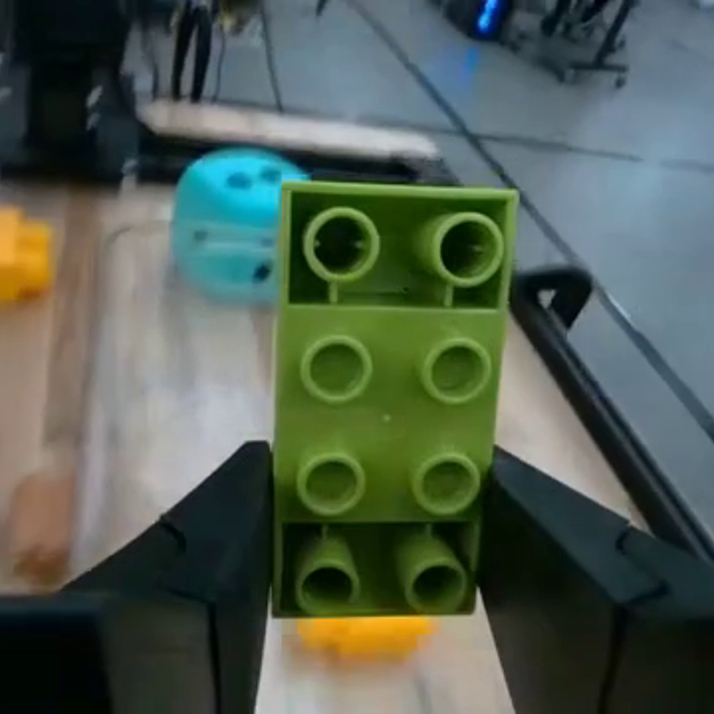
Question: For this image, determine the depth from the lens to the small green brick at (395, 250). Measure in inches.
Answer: 3.7 inches

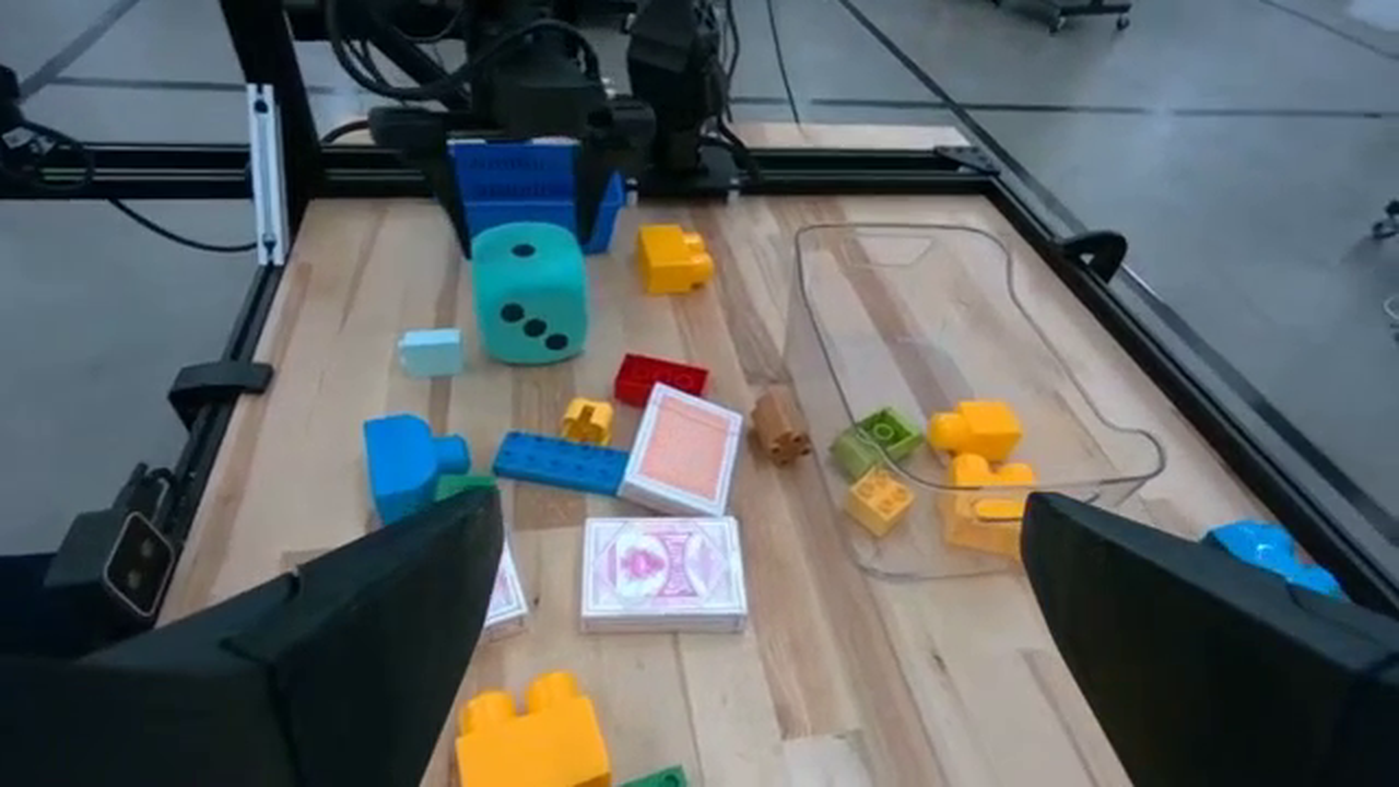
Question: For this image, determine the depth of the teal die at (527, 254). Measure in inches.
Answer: 20.6 inches

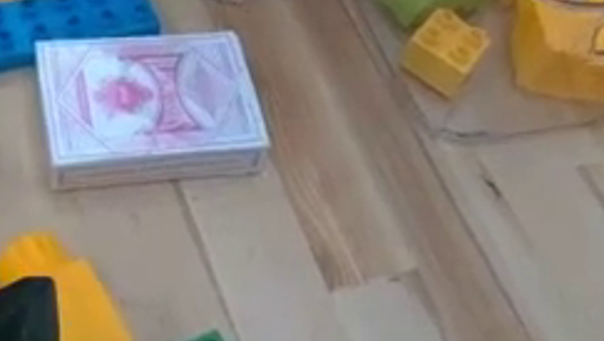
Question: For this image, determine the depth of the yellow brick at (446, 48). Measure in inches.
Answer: 14.8 inches

